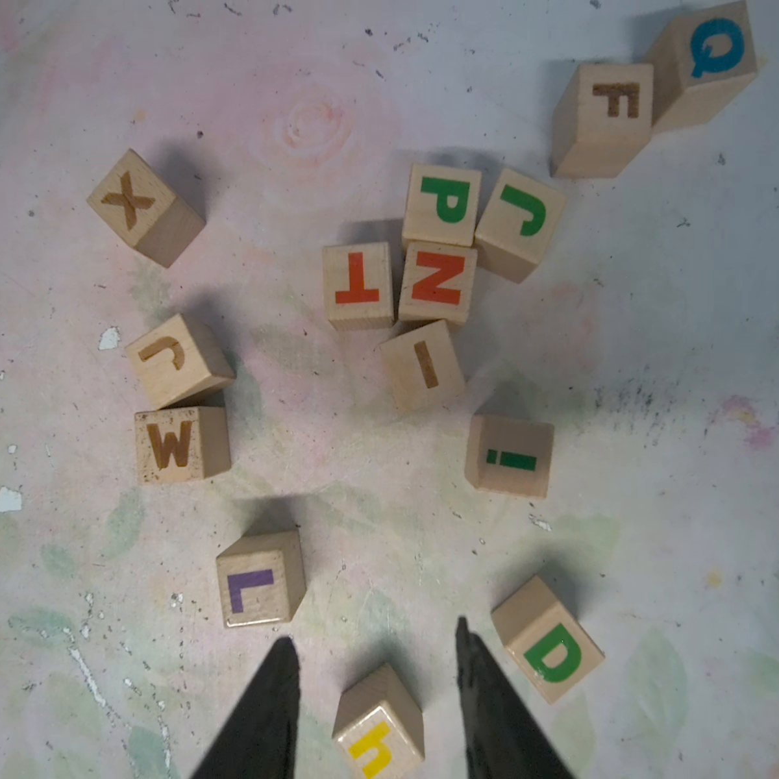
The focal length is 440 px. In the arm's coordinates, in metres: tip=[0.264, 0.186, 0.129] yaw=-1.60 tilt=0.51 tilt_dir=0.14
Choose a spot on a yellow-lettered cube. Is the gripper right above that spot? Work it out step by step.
Yellow-lettered cube: at (378, 725)
Going straight down, the gripper lands at: (390, 521)
Error right in the picture ≈ -0.004 m
Error up in the picture ≈ -0.073 m
Picture right, in the arm's axes = (cos(yaw), sin(yaw)) = (cos(-1.60), sin(-1.60)) = (-0.029, -1.000)
Picture up, in the arm's axes = (-sin(yaw), cos(yaw)) = (1.000, -0.029)
Move = error right × picture right + error up × picture up = -0.004 × (-0.029, -1.000) + (-0.073) × (1.000, -0.029) = (-0.073, 0.006) m
Target = tip + move = (0.264, 0.186) + (-0.073, 0.006) = (0.191, 0.192) m
Length of the move = √((-0.073)² + 0.006²) = 0.073 m
Lined up (within 0.02 m)? 0.073 ≥ 0.02, so no
